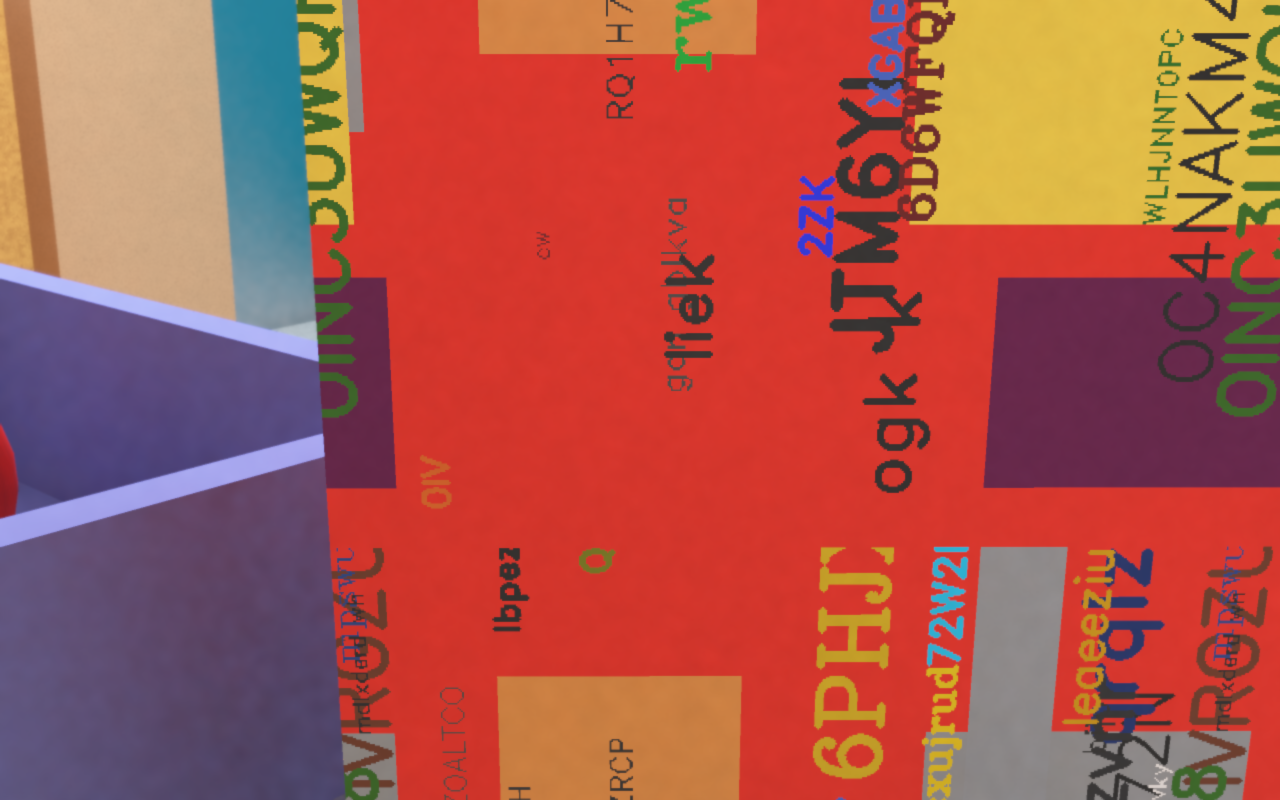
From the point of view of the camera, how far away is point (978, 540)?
20.9cm

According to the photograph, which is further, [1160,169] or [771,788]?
[771,788]

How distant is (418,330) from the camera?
0.199m

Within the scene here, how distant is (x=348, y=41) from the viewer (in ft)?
0.619

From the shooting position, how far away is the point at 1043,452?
0.672 ft

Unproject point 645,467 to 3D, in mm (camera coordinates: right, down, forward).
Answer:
(1, 10, 205)

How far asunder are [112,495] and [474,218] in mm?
103

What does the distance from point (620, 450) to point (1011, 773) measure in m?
0.081

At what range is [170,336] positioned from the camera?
0.397 meters

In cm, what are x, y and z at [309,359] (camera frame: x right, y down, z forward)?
(-8.4, -1.0, 35.4)

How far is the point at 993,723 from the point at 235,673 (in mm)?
143

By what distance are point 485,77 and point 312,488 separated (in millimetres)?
114

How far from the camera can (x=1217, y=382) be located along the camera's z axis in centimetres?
20.2

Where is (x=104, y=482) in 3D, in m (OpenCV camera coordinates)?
(-0.169, 0.026, 0.441)

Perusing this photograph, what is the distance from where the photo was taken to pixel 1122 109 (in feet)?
0.629

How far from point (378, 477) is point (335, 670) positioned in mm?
97

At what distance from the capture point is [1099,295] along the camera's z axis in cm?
19.9

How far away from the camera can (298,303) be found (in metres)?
4.334

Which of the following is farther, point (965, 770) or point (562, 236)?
point (965, 770)

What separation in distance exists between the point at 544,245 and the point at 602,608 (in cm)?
5.6
